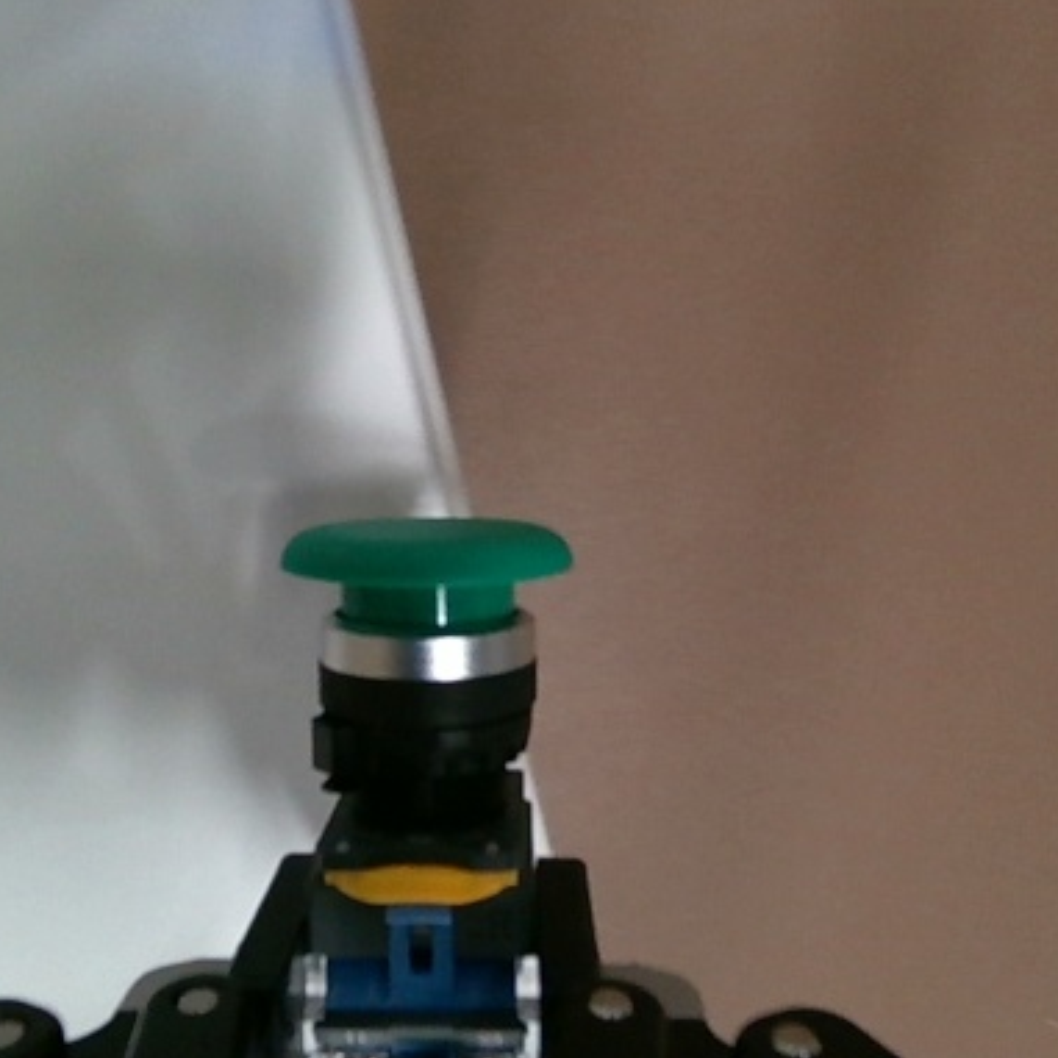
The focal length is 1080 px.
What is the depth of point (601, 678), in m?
0.28
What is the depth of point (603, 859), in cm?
29.0
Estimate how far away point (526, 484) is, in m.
0.27
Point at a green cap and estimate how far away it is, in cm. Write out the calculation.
Pixel: (429, 562)
Edges: (298, 577), (542, 577)
Apparent size = 542 - 298 = 244 px
Real size ≈ 3.1 cm
Distance from the camera = focal length × real size / apparent size = 1080 × 3.1 / 244 = 13.7 cm
